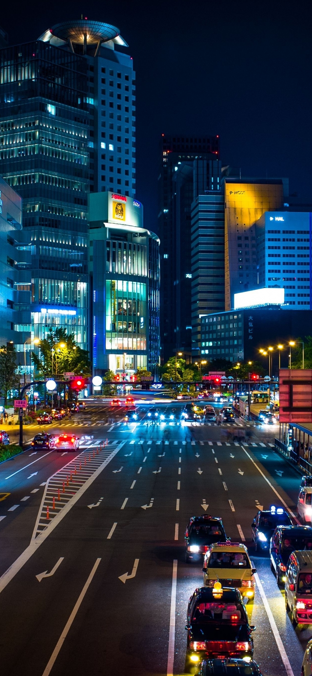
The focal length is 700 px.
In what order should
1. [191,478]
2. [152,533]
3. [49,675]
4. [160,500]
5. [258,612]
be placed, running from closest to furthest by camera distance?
[49,675], [258,612], [152,533], [160,500], [191,478]

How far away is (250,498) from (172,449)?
79.7ft

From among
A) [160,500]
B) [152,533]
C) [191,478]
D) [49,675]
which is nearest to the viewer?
[49,675]

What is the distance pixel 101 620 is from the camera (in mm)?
18711

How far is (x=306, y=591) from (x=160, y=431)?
201 feet

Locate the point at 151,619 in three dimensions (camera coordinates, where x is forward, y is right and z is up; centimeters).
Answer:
(1887, -11, -763)

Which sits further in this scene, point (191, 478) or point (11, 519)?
point (191, 478)

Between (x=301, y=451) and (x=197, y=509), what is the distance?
2121cm

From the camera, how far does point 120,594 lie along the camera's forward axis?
21.1 m

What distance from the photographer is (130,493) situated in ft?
130

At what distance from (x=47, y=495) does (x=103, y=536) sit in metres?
10.3

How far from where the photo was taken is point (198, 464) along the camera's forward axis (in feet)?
175

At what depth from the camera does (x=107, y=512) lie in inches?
1343

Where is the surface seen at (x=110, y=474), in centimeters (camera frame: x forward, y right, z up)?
(4674, -302, -919)

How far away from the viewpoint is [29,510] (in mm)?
34505

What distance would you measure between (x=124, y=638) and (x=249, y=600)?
15.5 feet

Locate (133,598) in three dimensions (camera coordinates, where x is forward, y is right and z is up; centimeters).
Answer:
(2078, -67, -778)

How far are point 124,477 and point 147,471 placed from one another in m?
3.30

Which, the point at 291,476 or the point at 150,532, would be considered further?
the point at 291,476

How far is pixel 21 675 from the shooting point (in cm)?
1514

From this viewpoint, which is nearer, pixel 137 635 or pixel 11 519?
pixel 137 635

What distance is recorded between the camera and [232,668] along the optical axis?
1189cm

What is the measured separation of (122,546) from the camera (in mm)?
27383
